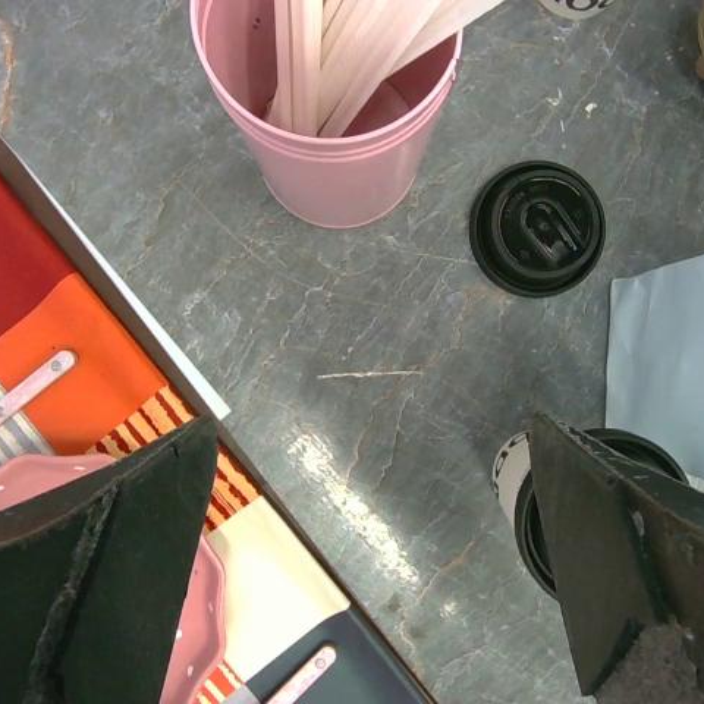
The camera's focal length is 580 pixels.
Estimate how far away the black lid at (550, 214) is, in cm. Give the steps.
Physical span ≈ 8.5 cm
Edge pixels: (489, 276), (584, 181)
Span in pixels = √((584 − 489)² + (276 − 181)²) = 134 px
Depth = focal length × physical span ÷ span in pixels = 580 × 8.5 ÷ 134 = 36.8 cm
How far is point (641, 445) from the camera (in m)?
0.271
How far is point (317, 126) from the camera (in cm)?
31.6
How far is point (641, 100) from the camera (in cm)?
38.6
